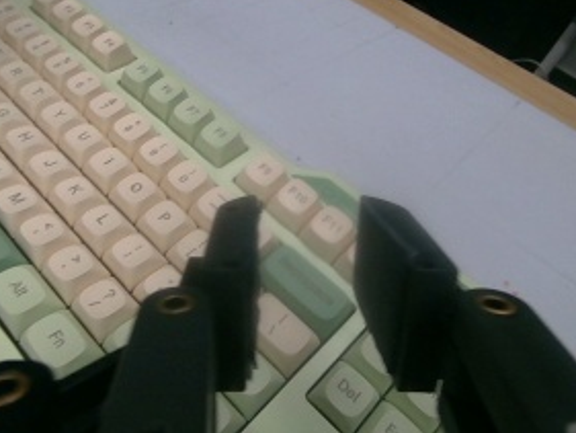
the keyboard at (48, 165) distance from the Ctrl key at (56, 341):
3.1 in.
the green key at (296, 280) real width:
0.7 in.
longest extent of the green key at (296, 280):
1.4 in.
